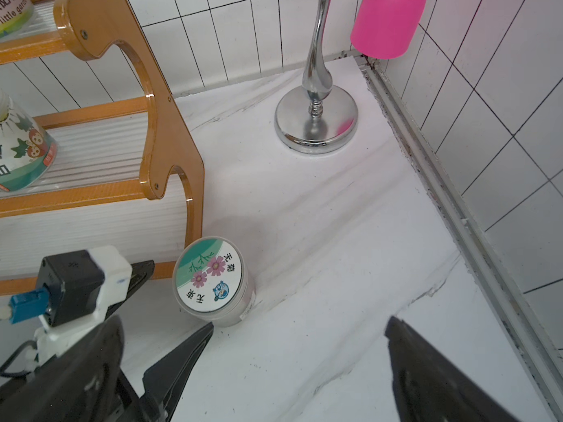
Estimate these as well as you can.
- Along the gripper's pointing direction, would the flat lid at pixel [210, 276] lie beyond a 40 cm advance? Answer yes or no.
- no
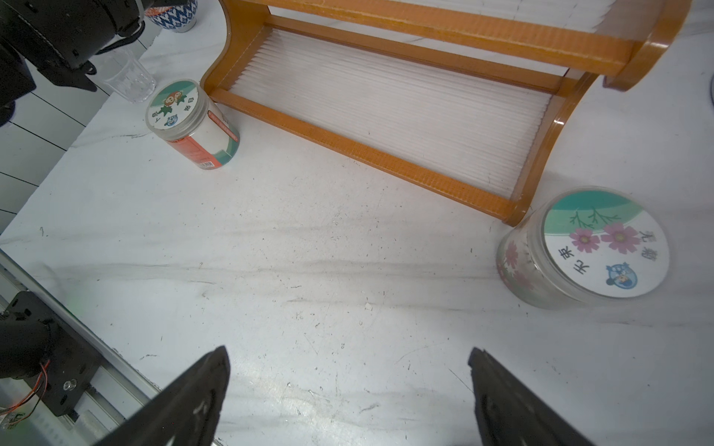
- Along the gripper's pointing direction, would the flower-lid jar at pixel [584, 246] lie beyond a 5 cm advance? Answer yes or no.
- yes
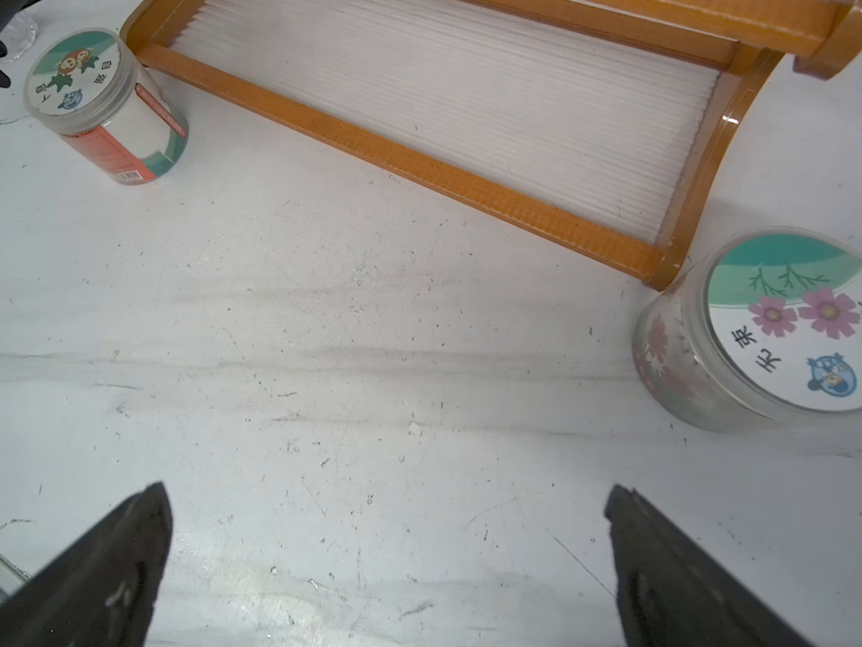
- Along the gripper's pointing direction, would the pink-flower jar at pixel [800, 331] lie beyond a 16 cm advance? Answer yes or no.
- no
